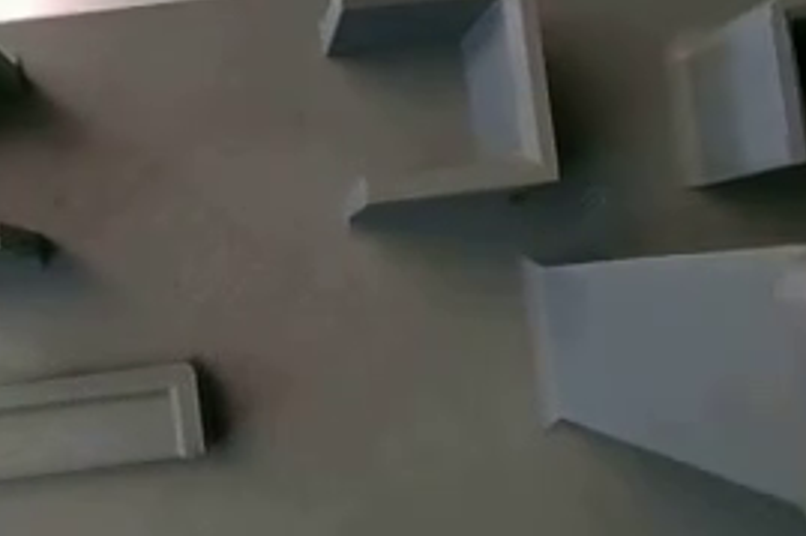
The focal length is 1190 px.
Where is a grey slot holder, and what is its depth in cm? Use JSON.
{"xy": [127, 417], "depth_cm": 22.3}
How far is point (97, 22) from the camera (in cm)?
23.5
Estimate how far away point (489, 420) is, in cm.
23.4
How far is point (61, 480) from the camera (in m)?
0.232
